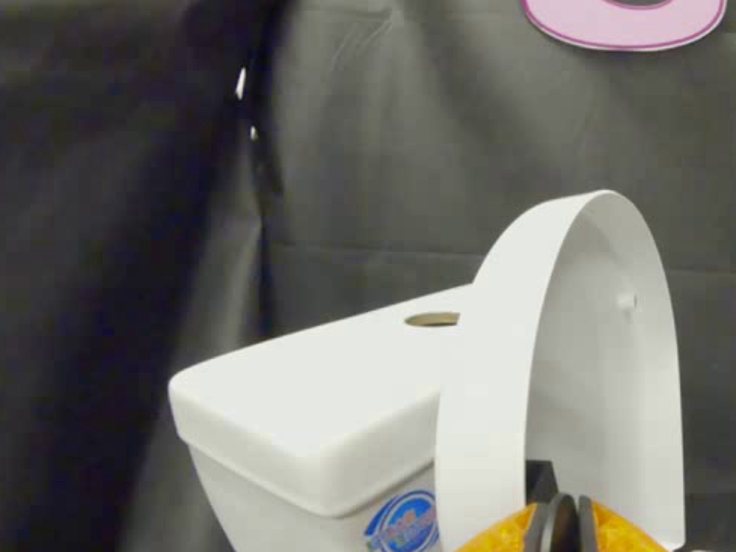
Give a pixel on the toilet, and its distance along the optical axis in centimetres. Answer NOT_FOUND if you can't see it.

318,466, 15.4 centimetres

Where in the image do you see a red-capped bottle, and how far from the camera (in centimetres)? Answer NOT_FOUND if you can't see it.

NOT_FOUND

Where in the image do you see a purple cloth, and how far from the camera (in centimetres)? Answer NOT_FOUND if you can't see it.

NOT_FOUND

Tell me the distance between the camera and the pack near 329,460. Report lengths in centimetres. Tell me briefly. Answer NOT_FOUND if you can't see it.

NOT_FOUND

